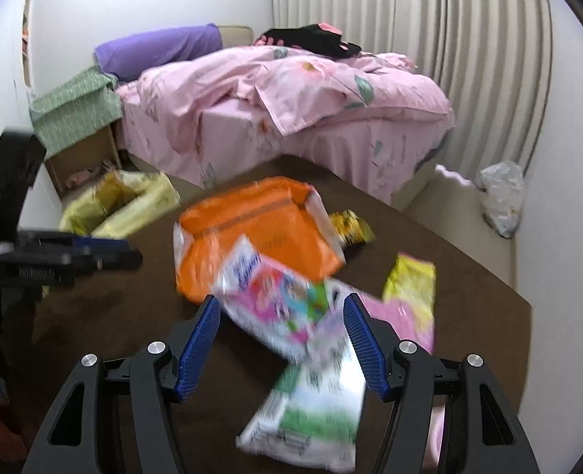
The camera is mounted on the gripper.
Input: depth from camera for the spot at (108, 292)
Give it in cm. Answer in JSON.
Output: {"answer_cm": 21.3}
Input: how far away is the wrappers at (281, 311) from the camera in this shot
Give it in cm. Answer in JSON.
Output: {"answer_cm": 16.2}
